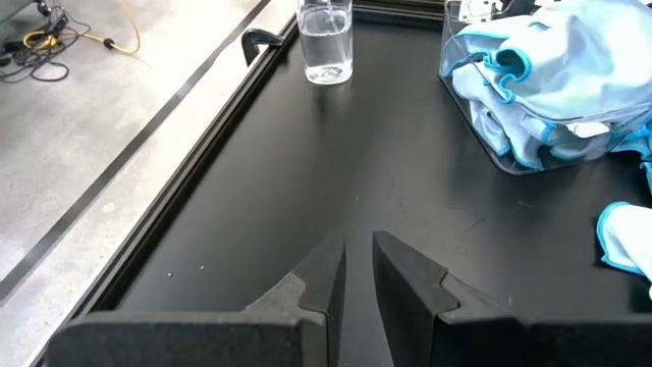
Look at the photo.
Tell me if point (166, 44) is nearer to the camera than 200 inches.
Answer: yes
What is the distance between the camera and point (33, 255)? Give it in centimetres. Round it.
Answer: 130 centimetres
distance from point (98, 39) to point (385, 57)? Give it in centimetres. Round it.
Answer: 244 centimetres
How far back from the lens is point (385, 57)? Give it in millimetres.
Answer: 554 millimetres
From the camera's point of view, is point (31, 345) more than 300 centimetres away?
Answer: no
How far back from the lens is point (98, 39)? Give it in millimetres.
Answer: 2185 millimetres
